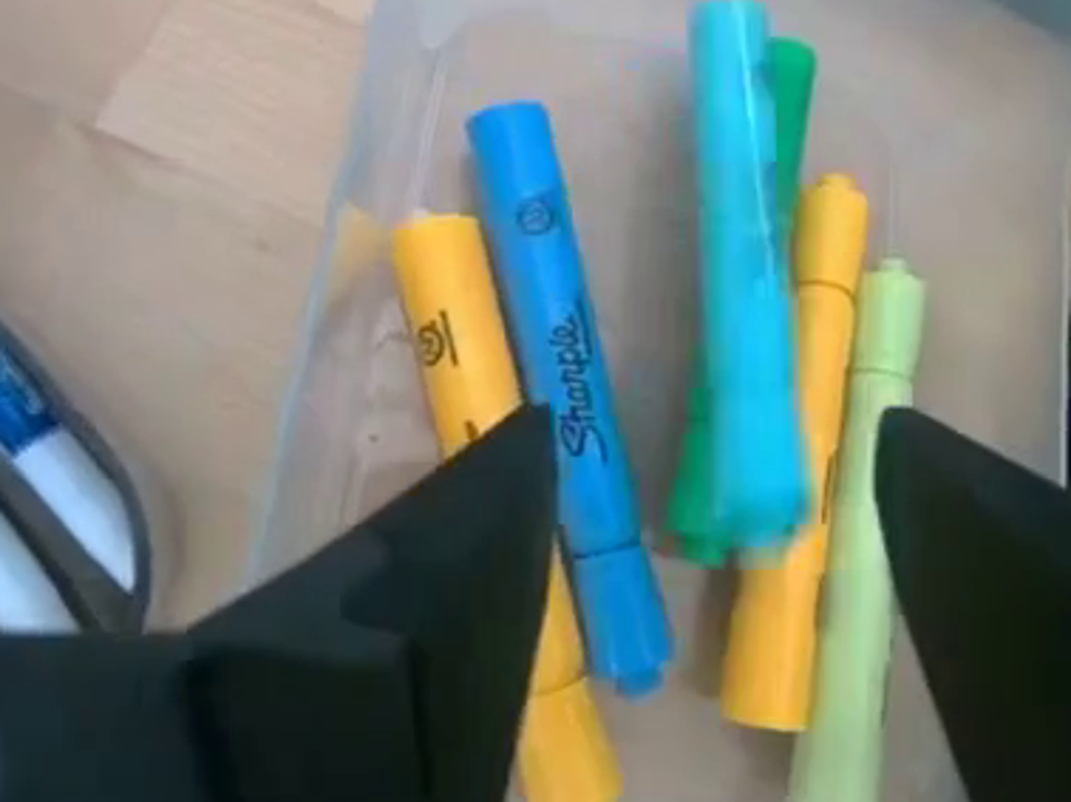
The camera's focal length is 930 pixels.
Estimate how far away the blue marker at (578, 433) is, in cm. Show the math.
True size ≈ 12.0 cm
Edge pixels: (501, 105), (640, 692)
Apparent size = √((640 - 501)² + (692 - 105)²) = 603 px
Depth = focal length × true size / apparent size = 930 × 12.0 / 603 = 18.5 cm
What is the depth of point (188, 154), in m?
0.192
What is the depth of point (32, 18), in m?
0.188
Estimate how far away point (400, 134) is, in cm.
20.7
